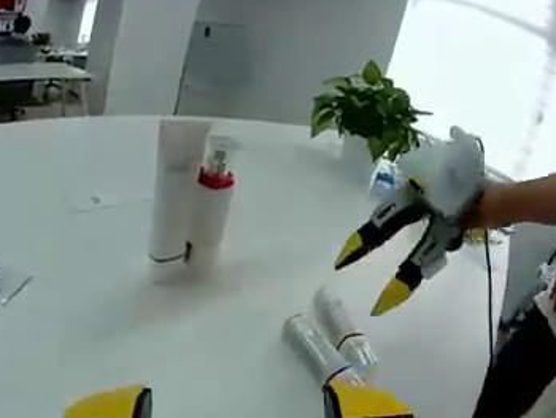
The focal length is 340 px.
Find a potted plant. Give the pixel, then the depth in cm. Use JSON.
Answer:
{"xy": [369, 113], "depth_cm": 98.8}

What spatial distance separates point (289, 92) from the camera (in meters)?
2.870

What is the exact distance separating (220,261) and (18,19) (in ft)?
12.491

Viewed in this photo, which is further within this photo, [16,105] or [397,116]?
[16,105]

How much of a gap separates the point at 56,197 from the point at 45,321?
0.888ft

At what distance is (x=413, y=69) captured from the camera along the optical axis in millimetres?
2206

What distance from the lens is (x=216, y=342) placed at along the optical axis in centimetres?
31.1

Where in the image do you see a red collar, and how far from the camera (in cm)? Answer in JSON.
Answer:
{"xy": [216, 178], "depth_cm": 35.1}

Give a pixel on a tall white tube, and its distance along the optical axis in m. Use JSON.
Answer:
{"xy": [175, 189], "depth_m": 0.321}

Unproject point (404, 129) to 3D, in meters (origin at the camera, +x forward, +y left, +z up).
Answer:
(1.015, -0.412, 0.258)

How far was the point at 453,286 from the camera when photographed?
582 mm

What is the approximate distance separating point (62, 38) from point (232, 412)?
20.764ft

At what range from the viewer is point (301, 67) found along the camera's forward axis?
2757 millimetres

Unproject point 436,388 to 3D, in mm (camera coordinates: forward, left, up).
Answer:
(329, -197, -207)

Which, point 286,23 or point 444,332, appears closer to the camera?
point 444,332

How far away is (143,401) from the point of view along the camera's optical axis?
8.5 centimetres

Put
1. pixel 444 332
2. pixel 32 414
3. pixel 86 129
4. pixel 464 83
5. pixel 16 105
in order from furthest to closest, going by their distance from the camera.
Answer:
1. pixel 16 105
2. pixel 464 83
3. pixel 86 129
4. pixel 444 332
5. pixel 32 414

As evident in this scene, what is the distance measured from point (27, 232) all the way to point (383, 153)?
943mm

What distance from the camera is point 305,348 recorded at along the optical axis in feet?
1.057

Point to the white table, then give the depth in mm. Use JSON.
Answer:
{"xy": [29, 215], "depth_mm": 389}

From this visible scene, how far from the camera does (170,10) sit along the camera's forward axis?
2.303 m
